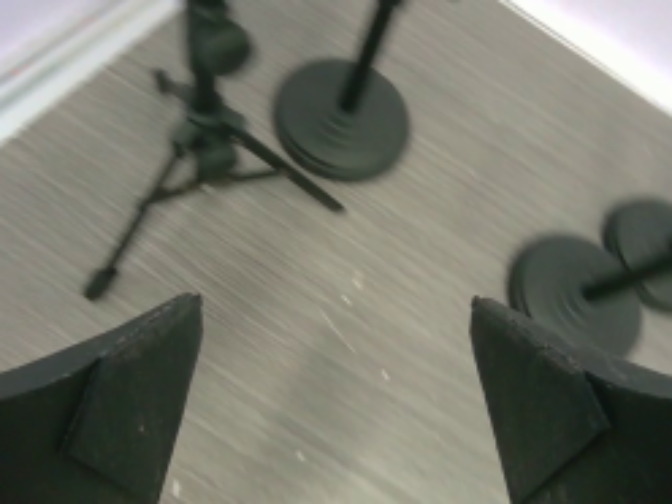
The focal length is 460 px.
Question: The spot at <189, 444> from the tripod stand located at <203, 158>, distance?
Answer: 6.3 inches or so.

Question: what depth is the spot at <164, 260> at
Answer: I'd estimate 11.5 inches.

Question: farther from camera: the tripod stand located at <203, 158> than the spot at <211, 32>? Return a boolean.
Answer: True

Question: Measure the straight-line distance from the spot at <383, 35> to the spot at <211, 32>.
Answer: Looks like 5.6 inches.

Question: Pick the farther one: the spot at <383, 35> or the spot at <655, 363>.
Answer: The spot at <655, 363> is deeper.

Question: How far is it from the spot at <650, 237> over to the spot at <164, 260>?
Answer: They're about 15.2 inches apart.

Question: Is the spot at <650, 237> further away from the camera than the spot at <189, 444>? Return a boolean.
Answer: True

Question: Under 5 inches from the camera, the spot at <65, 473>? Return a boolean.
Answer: True

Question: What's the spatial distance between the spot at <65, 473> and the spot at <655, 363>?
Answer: roughly 16.1 inches

